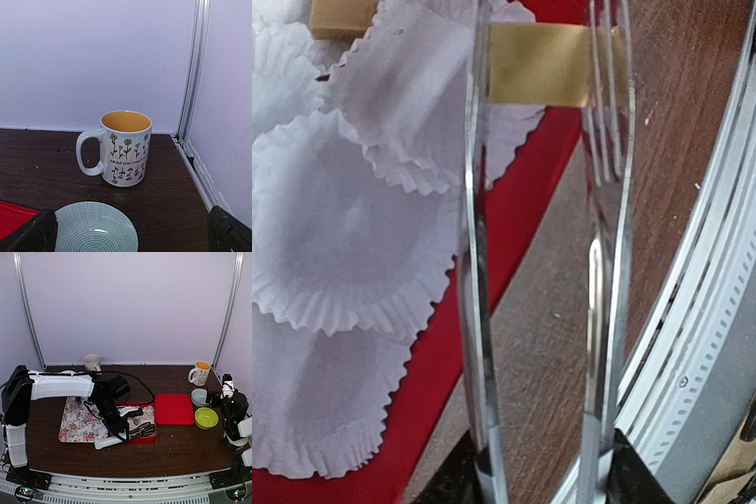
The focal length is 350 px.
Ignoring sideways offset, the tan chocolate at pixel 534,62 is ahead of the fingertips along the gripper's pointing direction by 2.3 cm.
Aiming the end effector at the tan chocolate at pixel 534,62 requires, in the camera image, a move up.
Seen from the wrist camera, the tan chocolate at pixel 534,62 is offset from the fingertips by 0.2 cm left.
